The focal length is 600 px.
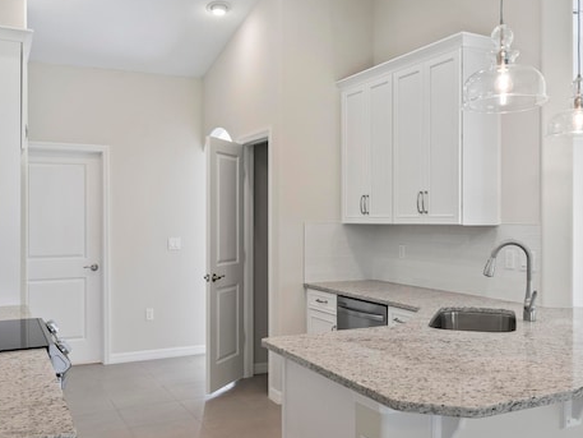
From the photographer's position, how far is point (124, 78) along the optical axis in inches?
238

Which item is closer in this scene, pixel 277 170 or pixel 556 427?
pixel 556 427

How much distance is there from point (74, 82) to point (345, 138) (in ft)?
9.47

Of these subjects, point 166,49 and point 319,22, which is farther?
point 166,49

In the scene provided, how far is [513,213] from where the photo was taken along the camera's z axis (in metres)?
3.57

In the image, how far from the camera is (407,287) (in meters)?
4.24

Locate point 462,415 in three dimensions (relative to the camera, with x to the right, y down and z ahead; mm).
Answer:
(449, 516, 1545)

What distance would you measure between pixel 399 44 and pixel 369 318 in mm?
2116

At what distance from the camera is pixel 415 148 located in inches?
154

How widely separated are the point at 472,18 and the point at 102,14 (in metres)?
3.03

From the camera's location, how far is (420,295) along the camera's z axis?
384 cm

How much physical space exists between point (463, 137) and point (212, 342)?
2586 mm

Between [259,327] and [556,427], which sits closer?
[556,427]

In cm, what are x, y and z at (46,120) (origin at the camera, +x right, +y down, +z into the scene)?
(-230, -93, 574)

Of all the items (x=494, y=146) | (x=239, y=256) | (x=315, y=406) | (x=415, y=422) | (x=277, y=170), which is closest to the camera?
(x=415, y=422)

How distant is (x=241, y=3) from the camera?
16.1 ft

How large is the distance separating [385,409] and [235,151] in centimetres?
367

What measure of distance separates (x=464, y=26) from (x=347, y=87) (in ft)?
3.32

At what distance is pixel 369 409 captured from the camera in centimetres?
182

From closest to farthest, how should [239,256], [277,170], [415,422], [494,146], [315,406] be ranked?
[415,422], [315,406], [494,146], [277,170], [239,256]

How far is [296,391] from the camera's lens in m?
2.38

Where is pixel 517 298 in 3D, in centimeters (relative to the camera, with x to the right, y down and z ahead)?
(136, 48, 351)

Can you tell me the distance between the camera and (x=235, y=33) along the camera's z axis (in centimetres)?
538
